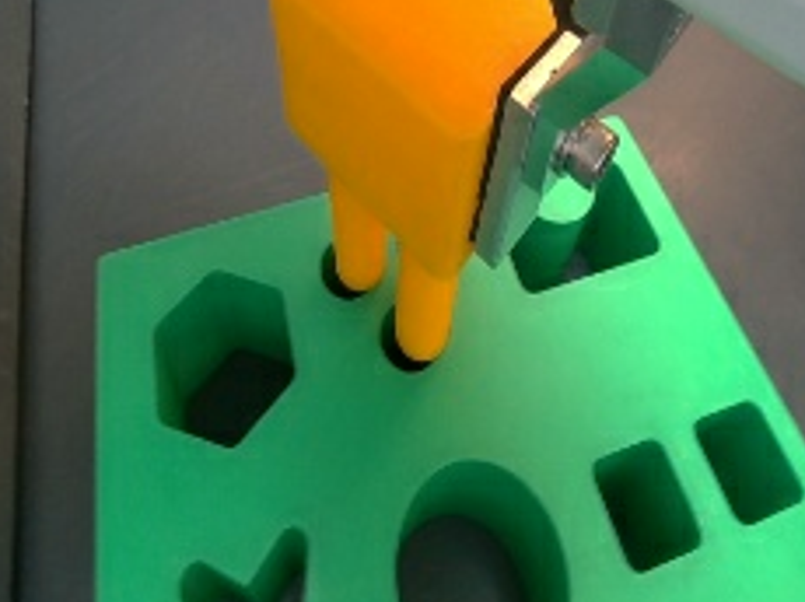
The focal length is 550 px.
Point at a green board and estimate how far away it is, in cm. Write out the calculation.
Pixel: (652, 498)
Opposite edges: (99, 407), (782, 407)
Size in the image = 782 − 99 = 683 px
Physical size ≈ 23.6 cm
Depth = focal length × physical size ÷ size in the image = 550 × 23.6 ÷ 683 = 19.0 cm
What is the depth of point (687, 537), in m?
0.177
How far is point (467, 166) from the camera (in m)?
0.113
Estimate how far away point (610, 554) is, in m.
0.167
